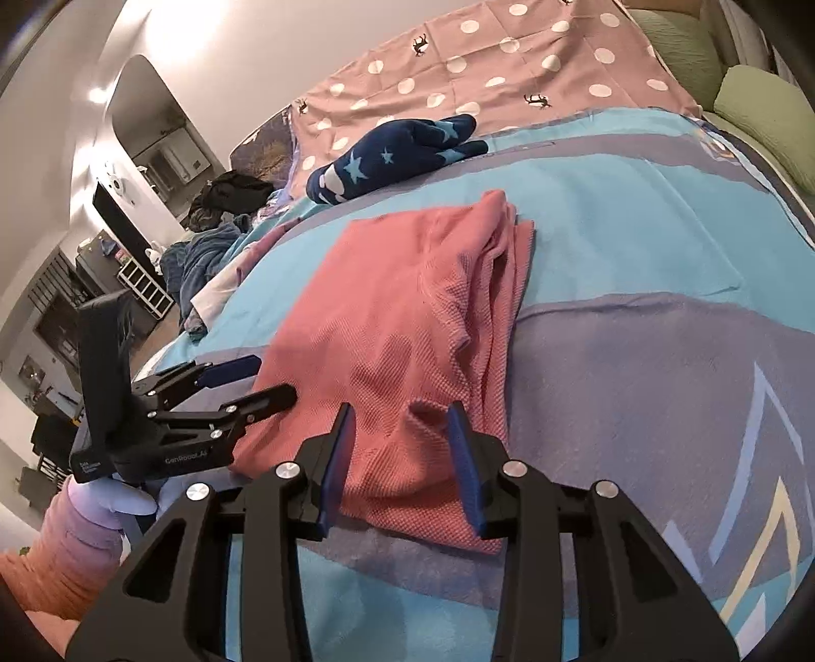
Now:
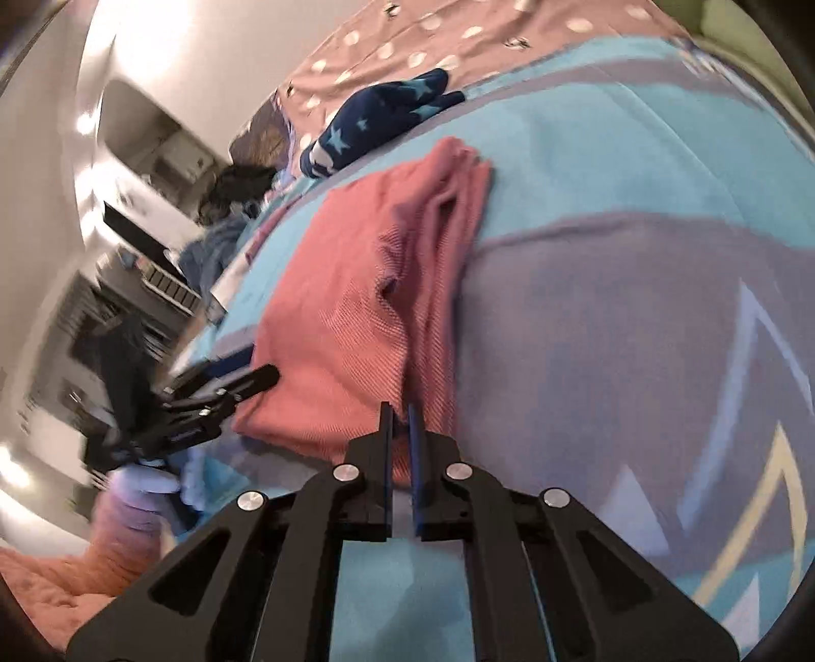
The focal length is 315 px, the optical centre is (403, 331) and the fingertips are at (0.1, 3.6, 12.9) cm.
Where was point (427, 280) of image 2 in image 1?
[487, 336]
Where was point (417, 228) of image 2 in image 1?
[474, 281]
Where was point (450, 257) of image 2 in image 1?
[504, 317]
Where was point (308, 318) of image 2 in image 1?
[337, 353]
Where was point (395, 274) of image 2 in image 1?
[466, 334]
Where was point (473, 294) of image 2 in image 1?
[526, 357]
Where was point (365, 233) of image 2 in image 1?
[403, 274]
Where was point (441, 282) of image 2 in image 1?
[500, 340]
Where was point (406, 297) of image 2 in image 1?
[467, 355]
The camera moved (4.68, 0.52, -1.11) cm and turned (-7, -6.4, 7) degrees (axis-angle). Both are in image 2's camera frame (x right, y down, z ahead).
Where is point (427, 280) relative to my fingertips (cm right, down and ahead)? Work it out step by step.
In image 1: (487, 336)
Lens distortion: small
Without the rotation = (487, 336) rotated by (7, 6.4, -7) degrees = (524, 284)
Parallax in x = 524 - 427 = 97 px
Pixels from centre = 524 - 403 = 121 px
Depth = (focal length × move right - pixels from centre × move ahead) / parallax = (315 × 4.68 - 121 × (-1.11)) / 97 = (1474.2 - (-134.31)) / 97 = 1608.51 / 97 = 16.6 cm
Right of the camera = (x - centre x) × depth / focal length = (427 - 403) × 16.6 / 315 = 1.3 cm
Down from the camera = (y - centre y) × depth / focal length = (280 - 331) × 16.6 / 315 = -2.7 cm
From the fingertips = (right, down, depth) - fingertips = (1.3, -2.7, 16.6) - (0.1, 3.6, 12.9) = (1.2, -6.3, 3.7) cm
Between the fingers? no
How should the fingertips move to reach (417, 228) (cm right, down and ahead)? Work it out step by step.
In image 1: (474, 281)
Lens distortion: small
Without the rotation = (474, 281) rotated by (7, 6.4, -7) degrees = (505, 227)
Parallax in x = 505 - 417 = 88 px
Pixels from centre = 505 - 403 = 102 px
Depth = (focal length × move right - pixels from centre × move ahead) / parallax = (315 × 4.68 - 102 × (-1.11)) / 88 = (1474.2 - (-113.22)) / 88 = 1587.42 / 88 = 18.0 cm
Right of the camera ≈ 0.8 cm
Down from the camera ≈ -6.2 cm
From the fingertips = (right, down, depth) - fingertips = (0.8, -6.2, 18.0) - (0.1, 3.6, 12.9) = (0.7, -9.8, 5.1) cm
Between the fingers? no
